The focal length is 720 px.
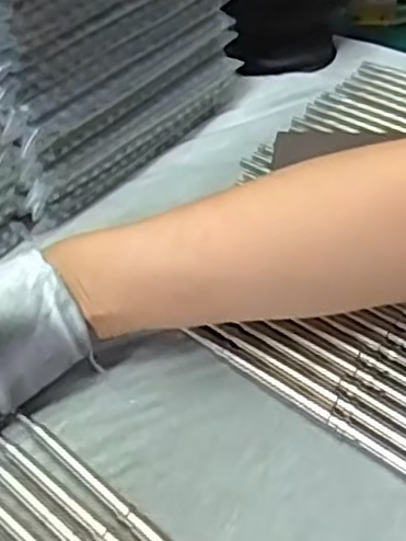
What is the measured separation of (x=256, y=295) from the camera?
34.5 centimetres

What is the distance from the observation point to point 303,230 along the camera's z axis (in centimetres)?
32.8

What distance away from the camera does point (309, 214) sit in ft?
1.07

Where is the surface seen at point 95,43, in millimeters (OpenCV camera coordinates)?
(-65, -136, 421)

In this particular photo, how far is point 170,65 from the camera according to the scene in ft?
1.58

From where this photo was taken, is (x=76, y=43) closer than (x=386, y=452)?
No

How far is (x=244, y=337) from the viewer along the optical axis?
39.4 cm

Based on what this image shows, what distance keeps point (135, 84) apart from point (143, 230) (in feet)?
0.49

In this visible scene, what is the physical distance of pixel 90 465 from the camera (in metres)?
0.36

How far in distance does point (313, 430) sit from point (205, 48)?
0.28m

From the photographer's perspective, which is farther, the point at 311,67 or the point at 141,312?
the point at 311,67

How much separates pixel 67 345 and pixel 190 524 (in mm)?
98

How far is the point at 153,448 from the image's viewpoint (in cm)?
36.4

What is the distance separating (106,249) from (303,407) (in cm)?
12.4

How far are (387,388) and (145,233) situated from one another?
14.1 centimetres

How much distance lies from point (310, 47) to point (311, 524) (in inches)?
15.00

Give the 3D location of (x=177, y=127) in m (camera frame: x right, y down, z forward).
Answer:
(-0.019, -0.106, 0.530)

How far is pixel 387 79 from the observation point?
1.790 feet

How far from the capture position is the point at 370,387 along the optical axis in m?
0.37

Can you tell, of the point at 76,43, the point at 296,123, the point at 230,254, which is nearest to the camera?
the point at 230,254

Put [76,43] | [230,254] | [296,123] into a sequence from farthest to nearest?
[296,123]
[76,43]
[230,254]

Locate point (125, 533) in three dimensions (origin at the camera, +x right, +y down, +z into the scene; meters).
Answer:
(-0.034, 0.112, 0.334)

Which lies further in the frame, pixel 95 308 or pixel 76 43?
pixel 76 43
